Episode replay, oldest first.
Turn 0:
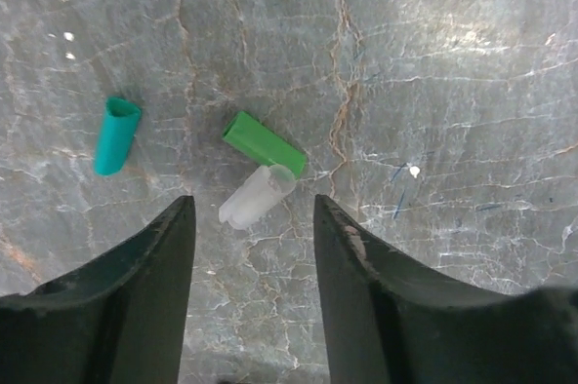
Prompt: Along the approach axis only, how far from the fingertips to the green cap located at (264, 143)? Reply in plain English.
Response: 16 millimetres along the approach axis.

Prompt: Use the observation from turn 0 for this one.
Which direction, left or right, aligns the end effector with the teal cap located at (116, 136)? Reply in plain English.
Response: Should be left.

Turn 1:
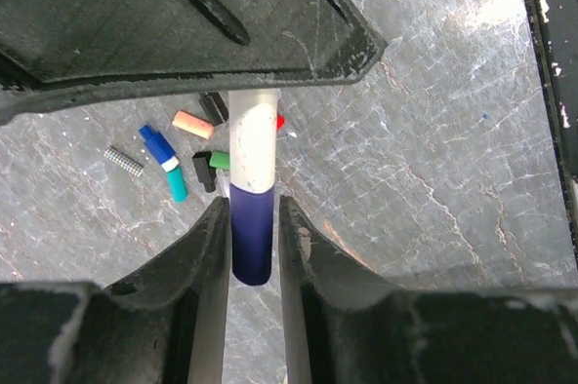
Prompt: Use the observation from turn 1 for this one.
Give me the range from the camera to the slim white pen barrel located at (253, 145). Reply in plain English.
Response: The camera is 109 millimetres from the slim white pen barrel located at (253, 145).

